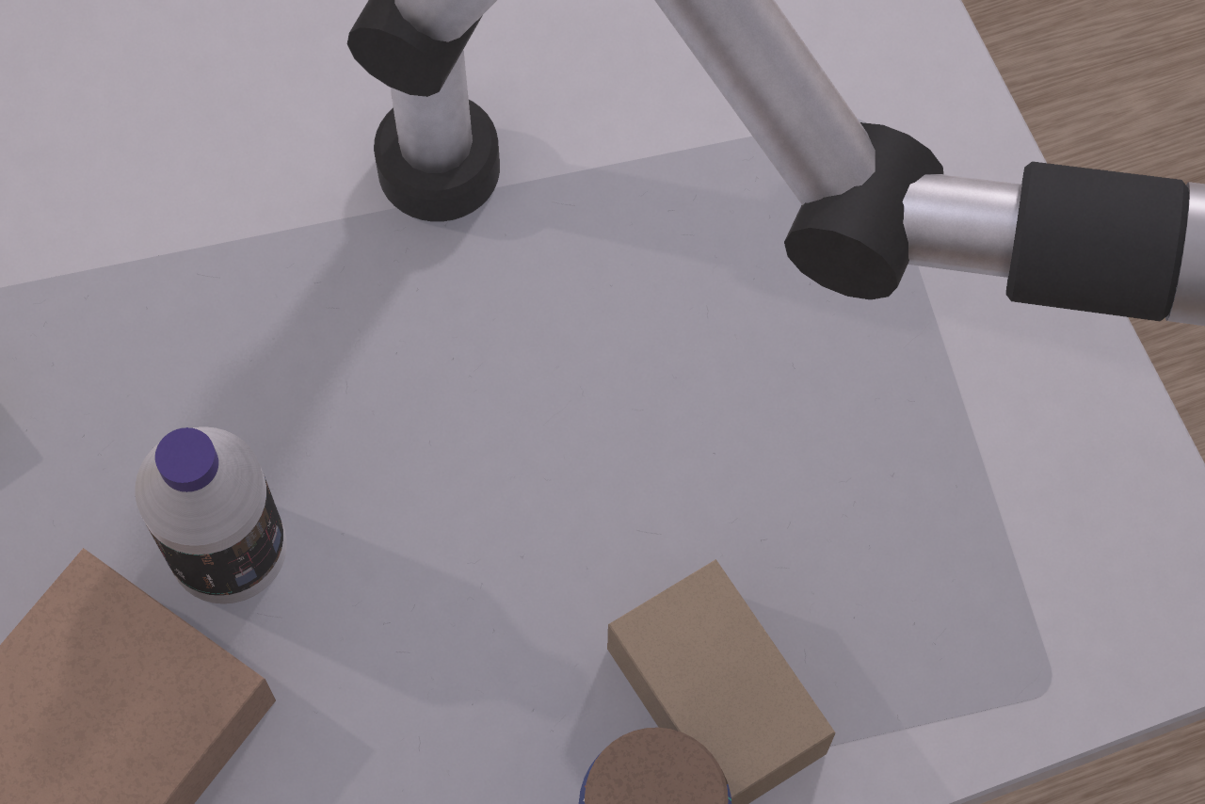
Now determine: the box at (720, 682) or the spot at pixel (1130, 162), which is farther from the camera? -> The spot at pixel (1130, 162).
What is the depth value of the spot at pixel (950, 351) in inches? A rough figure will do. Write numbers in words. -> Forty-nine inches.
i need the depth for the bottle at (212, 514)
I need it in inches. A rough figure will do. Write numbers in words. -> Forty-two inches.
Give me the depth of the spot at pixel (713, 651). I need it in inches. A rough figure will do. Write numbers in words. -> Forty-four inches.
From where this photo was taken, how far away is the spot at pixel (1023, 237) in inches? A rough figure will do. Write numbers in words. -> Thirty-seven inches.
